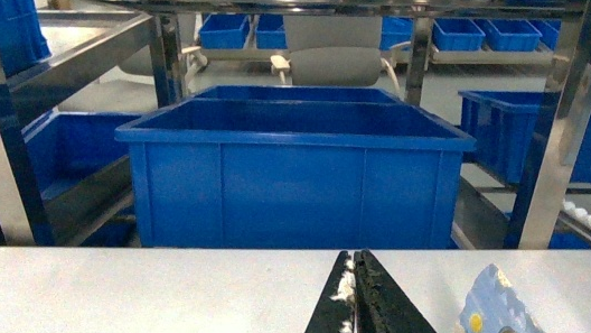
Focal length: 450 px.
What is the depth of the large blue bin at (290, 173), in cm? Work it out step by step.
Physical size ≈ 43.9 cm
Endpoints: (133, 172), (458, 176)
Size in pixels = √((458 - 133)² + (176 - 172)²) = 325 px
Depth = focal length · physical size / size in pixels = 450 · 43.9 / 325 = 60.8 cm
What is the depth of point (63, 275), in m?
0.51
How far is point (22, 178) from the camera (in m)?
0.55
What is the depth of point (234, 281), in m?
0.51
